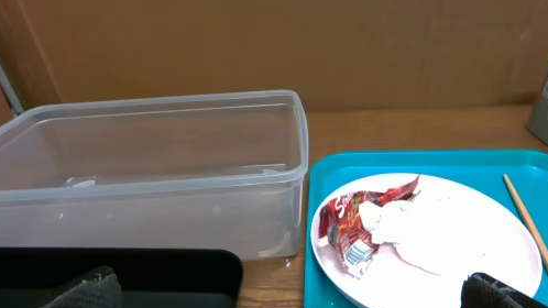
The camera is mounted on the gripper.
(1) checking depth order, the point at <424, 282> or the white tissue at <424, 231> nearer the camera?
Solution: point at <424, 282>
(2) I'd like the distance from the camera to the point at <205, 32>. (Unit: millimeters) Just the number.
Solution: 576
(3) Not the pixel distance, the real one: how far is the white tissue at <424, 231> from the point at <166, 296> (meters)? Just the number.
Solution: 0.237
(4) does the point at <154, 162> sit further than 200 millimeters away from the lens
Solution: Yes.
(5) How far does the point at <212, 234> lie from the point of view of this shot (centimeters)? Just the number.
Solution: 30.3
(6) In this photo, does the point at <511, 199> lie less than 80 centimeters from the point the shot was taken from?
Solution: Yes.
